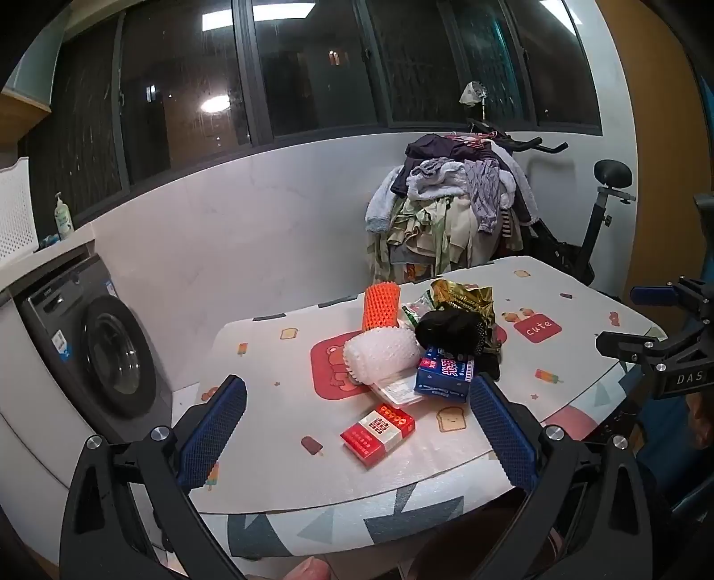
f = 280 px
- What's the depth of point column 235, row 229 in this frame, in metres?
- 1.111 m.
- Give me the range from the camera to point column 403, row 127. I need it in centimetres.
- 139.1 cm.
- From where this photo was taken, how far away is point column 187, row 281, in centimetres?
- 108.1 cm.
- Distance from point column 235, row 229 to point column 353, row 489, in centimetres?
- 112.1 cm.
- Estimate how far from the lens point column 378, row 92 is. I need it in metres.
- 1.300 m.
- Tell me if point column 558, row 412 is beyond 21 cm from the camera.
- Yes.
